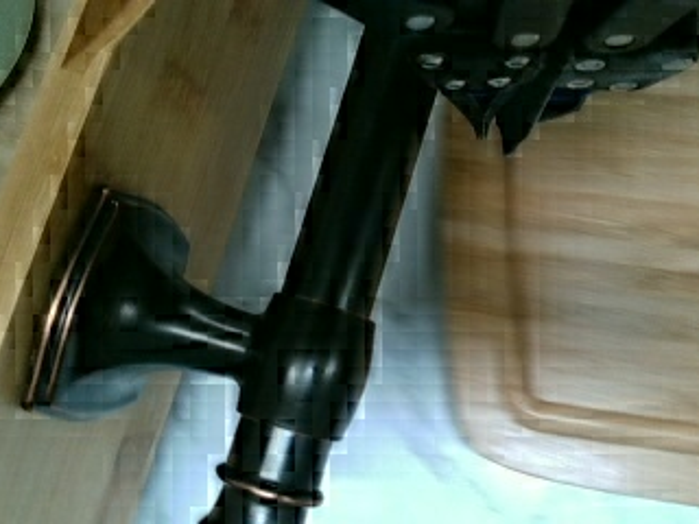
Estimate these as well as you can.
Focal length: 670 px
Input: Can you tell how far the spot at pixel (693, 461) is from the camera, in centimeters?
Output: It's about 20.9cm away.
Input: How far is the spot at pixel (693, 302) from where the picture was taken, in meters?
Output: About 0.214m.
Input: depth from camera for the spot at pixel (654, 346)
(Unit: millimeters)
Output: Looks like 214mm.
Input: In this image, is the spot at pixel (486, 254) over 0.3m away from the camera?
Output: no
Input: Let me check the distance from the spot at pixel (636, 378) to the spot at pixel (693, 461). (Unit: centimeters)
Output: Just about 3.0cm.
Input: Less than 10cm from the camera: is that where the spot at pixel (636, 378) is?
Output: no
